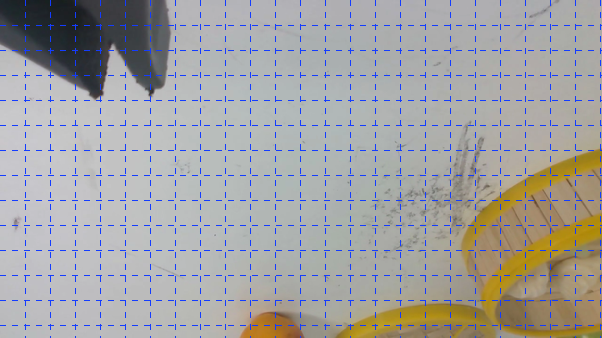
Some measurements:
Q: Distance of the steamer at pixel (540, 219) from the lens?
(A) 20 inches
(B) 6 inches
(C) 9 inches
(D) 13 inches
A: D
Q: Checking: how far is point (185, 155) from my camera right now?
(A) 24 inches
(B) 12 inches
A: B
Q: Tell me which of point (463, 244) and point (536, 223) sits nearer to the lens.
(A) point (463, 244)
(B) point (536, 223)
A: B
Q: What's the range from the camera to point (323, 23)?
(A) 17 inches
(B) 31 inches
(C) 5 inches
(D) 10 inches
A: D
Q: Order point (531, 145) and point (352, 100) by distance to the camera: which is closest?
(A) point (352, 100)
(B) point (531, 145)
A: A
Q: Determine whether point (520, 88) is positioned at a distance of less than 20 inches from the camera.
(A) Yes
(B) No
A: A
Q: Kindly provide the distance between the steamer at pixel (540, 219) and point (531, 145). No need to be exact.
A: 2 inches
